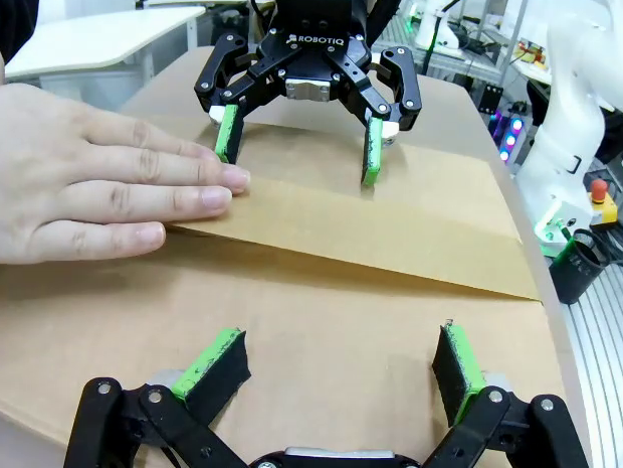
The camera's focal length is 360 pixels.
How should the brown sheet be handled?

Gently, by an edge, to avoid creasing or tearing.

How far does the camera sit from the point at 338,356?

The camera is 5.8 inches from the point at 338,356.

Which object lies further away from the lens, point 543,194 or point 243,172?

It's point 543,194.

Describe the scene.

Two black robotic grippers with green-edged fingertips face each other over a table with brown paper-like sheets on it. A person's hand rests on the paper from the left. In the background are a white table, a white robot arm and some lab equipment.

How do point 215,113 and point 198,210 compare, which is closer to the camera?

Going with point 198,210.

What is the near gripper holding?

Nothing; its jaws are open and empty.

